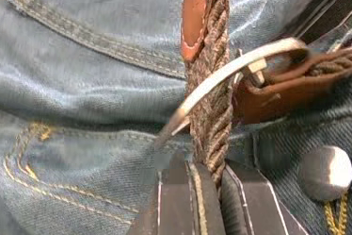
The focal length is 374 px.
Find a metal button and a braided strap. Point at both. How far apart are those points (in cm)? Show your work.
Metal button: at (327, 172), depth: about 9.2 cm
Braided strap: at (211, 103), depth: about 8.6 cm
Difference across the image: about 3.3 cm
Depth difference = 9.2 - 8.6 = 0.6 cm
Straight-line distance = sqrt(difference across the image^2 + depth difference^2) = sqrt(3.3^2 + 0.6^2) = 3.4 cm
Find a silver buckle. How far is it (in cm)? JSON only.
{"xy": [260, 56], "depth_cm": 8.8}
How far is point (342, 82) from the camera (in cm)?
8.8
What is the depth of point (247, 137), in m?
0.11
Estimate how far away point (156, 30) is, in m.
0.21
